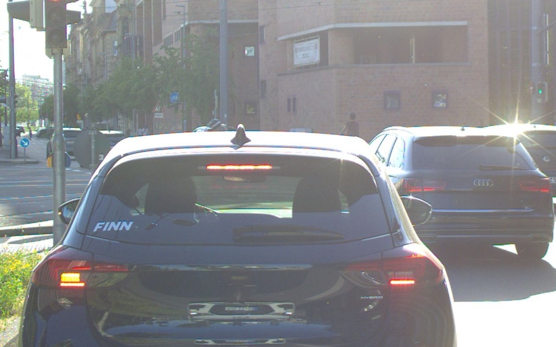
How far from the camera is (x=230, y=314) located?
528cm

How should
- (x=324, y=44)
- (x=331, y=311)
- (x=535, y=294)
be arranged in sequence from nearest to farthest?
(x=331, y=311), (x=535, y=294), (x=324, y=44)

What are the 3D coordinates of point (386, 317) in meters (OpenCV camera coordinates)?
(0.40, 0.52, 5.40)

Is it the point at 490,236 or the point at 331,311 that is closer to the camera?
the point at 331,311

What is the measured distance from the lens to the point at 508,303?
12.3 meters

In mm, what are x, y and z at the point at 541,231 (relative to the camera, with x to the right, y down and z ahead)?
(2596, 568, 14545)

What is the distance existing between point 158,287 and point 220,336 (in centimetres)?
29

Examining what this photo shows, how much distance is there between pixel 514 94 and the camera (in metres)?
74.6

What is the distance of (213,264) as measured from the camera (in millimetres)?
5364

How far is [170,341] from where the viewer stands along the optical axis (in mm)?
5429

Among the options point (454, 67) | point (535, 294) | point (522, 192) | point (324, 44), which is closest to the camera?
point (535, 294)

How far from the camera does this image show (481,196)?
14499 millimetres

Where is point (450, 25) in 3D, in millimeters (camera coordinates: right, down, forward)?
(8799, -7533, 75265)

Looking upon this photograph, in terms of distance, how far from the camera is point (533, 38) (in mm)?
73631

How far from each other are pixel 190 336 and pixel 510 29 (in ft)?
230

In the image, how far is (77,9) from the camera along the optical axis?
1784 cm

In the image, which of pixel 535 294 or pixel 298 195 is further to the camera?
pixel 535 294

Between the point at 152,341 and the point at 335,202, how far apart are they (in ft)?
2.71

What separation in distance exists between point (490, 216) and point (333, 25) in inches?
2494

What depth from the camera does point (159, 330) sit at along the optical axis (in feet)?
17.5

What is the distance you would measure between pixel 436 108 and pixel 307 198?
6922cm

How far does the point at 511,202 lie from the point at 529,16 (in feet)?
199

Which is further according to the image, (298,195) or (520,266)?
(520,266)
